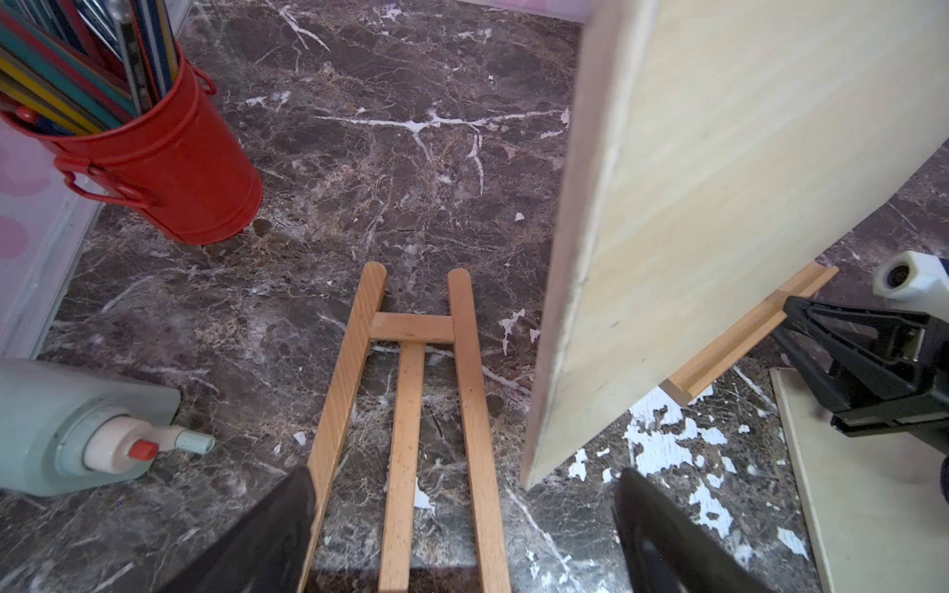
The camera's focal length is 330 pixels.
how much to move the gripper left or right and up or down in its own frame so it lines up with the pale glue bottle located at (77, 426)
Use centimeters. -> 19.8 cm to the left; 4.5 cm down
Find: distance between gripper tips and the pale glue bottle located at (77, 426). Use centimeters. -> 21.2 cm
